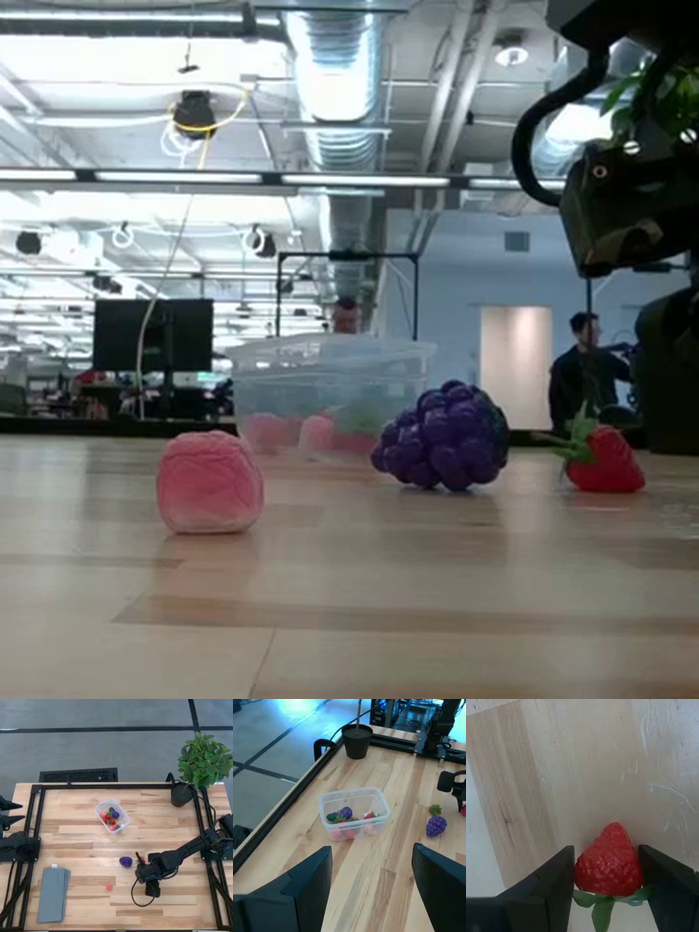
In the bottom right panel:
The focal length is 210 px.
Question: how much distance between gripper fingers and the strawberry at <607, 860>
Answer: 2.3 centimetres

